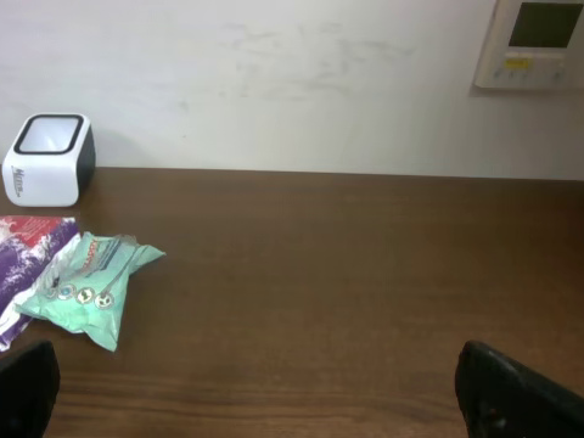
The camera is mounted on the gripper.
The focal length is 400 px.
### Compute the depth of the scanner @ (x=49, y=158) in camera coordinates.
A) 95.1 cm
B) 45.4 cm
B

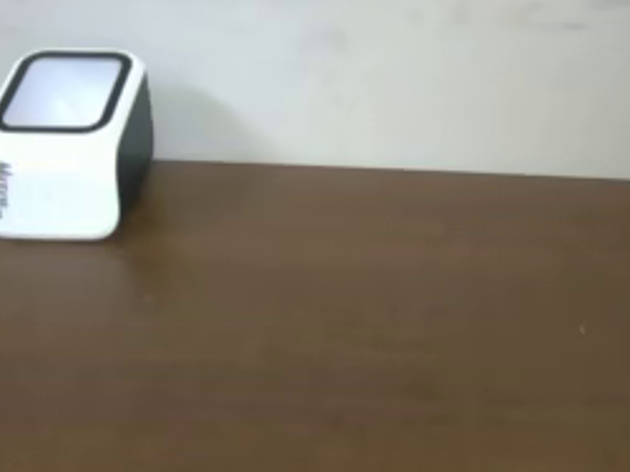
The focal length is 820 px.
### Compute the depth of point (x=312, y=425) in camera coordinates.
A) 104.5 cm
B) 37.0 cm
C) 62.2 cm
B

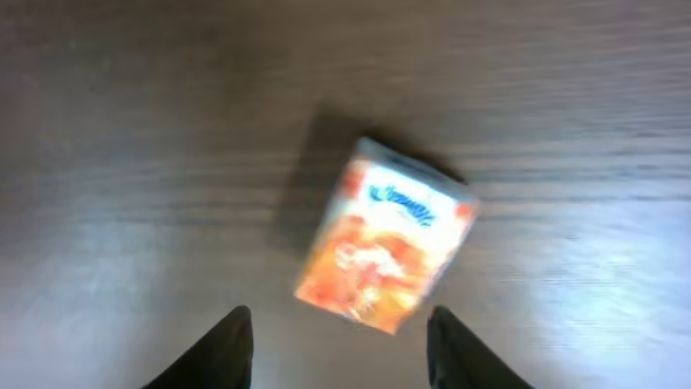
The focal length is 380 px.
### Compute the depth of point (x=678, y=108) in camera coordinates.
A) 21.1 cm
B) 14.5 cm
B

